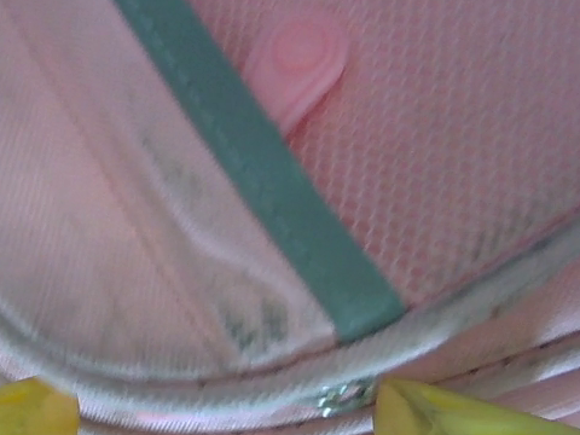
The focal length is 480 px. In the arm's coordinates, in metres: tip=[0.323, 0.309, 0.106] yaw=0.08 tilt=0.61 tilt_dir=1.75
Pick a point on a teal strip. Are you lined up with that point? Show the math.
Teal strip: at (238, 144)
Spot straight below the gripper: (230, 398)
Gap right in the picture ≈ 0.003 m
Gap up in the picture ≈ 0.043 m
Picture right, in the arm's axes = (cos(yaw), sin(yaw)) = (cos(0.08), sin(0.08)) = (0.997, 0.080)
Picture up, in the arm's axes = (-sin(yaw), cos(yaw)) = (-0.080, 0.997)
Move = gap right × picture right + gap up × picture up = 0.003 × (0.997, 0.080) + 0.043 × (-0.080, 0.997) = (0.000, 0.043) m
Goal = tip + move = (0.323, 0.309) + (0.000, 0.043) = (0.323, 0.352) m
Length of the move = √(0.000² + 0.043²) = 0.043 m
Lined up (within 0.02 m)? 0.043 ≥ 0.02, so no
